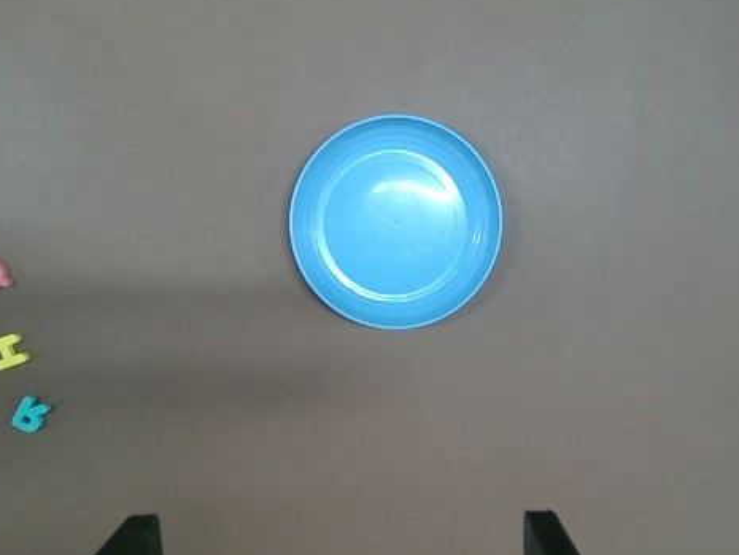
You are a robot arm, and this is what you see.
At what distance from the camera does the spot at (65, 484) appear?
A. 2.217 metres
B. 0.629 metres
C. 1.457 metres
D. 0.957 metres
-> B.
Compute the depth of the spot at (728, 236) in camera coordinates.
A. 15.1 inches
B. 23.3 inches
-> B.
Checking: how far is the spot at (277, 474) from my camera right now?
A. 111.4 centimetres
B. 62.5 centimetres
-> B.
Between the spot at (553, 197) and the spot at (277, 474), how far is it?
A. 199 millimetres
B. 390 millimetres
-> B.
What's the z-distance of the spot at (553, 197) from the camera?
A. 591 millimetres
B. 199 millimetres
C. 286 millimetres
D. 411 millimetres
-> A.
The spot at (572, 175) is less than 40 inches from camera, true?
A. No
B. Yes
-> B.
